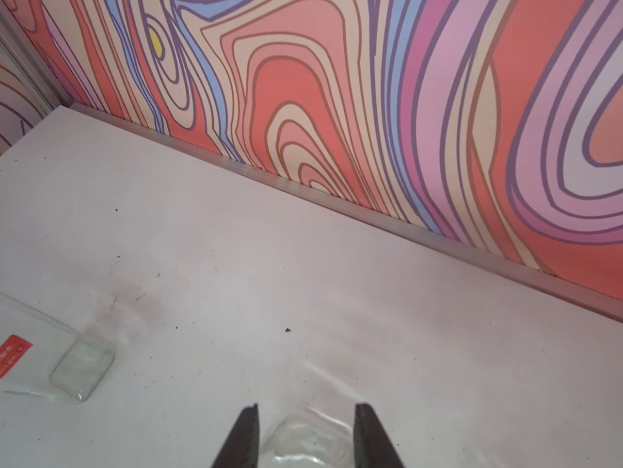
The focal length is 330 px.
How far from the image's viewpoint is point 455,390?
0.320 meters

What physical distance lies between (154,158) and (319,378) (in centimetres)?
37.4

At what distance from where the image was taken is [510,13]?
0.796 ft

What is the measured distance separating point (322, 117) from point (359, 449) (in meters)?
0.351

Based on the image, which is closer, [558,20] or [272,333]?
[558,20]

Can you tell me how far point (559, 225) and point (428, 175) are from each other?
0.471 ft

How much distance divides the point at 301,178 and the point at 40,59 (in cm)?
45.8

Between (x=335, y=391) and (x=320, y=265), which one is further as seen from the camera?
(x=320, y=265)

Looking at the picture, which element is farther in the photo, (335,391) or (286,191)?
(286,191)

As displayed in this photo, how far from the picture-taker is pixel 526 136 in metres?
0.301

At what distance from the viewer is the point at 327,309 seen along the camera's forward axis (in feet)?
1.195

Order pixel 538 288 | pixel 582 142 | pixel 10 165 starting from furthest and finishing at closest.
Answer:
pixel 10 165 > pixel 538 288 > pixel 582 142

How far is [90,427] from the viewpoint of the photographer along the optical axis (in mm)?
312

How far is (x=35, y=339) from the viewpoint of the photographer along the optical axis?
24.6 centimetres

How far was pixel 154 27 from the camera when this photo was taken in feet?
1.276

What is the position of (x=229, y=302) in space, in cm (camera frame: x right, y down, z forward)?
(-9.4, 7.3, 37.1)

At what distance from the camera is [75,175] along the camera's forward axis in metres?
0.470

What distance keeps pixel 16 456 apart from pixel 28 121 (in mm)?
495

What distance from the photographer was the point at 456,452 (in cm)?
29.4

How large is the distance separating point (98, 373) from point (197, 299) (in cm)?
11.6

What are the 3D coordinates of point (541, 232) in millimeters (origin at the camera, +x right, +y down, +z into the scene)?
(257, -1, 366)

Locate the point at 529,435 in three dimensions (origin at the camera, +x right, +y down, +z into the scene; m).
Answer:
(0.201, 0.173, 0.299)

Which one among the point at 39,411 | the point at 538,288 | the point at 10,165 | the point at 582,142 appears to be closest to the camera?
the point at 582,142
